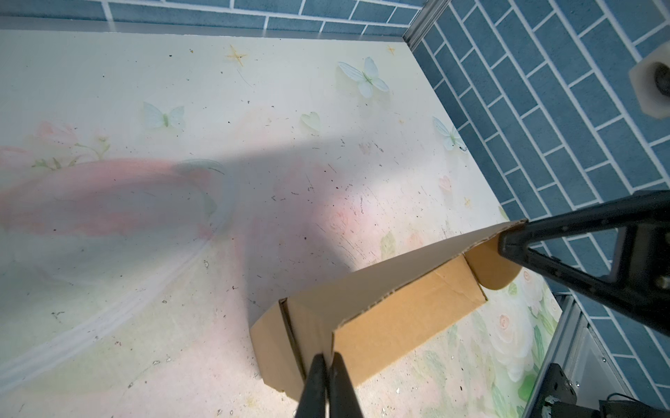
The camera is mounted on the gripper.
Guess how far the point at (373, 37) is from the lens. (in m) Answer in a sentence.
Answer:
The depth of the point at (373, 37) is 0.528 meters.
I want to know how far the point at (233, 292) is from the camera. (in m) Answer in a sentence.
Answer:
Relative to the camera, the point at (233, 292) sits at a depth of 0.246 meters.
Need depth of the point at (253, 303) from the camera. (in m) Answer in a sentence.
Answer:
The point at (253, 303) is at a depth of 0.251 meters.
Which one is farther, camera-wise: the point at (503, 126) or the point at (323, 53)? Answer in a sentence.
Answer:
Of the two, the point at (503, 126) and the point at (323, 53), the farther is the point at (503, 126).
please estimate depth for the point at (559, 266)
(in m) Answer in a sentence.
Answer:
Seen from the camera, the point at (559, 266) lies at a depth of 0.133 meters.
How far from the camera would you say the point at (163, 152) is? (in m) Answer in a sentence.
Answer:
The distance from the camera to the point at (163, 152) is 0.255 meters.
